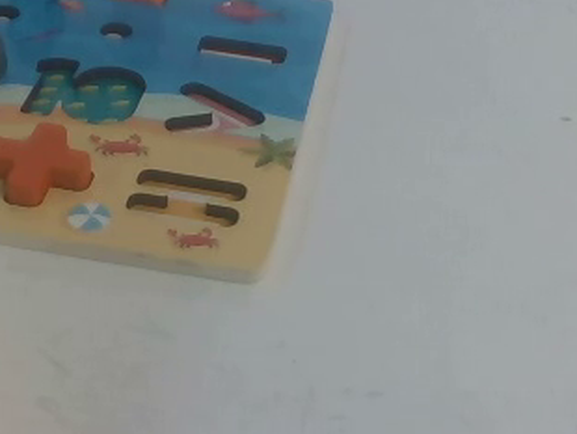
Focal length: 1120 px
Is the surface at (462, 127) more in the foreground than the surface at (4, 349)? Write 1 for yes and 0 for no.
Answer: 0
Find the depth of the surface at (326, 75).
Answer: 42.9 cm
More than 52 cm between the camera and the surface at (363, 215)? Write 1 for yes and 0 for no.
Answer: 0
Estimate the distance that separates the surface at (462, 127) and the surface at (4, 349).
Answer: 18.7 cm
please estimate depth for the surface at (378, 349)
Answer: 31.4 cm
Which is further into the scene, the surface at (196, 107) or the surface at (376, 289)?
Answer: the surface at (196, 107)
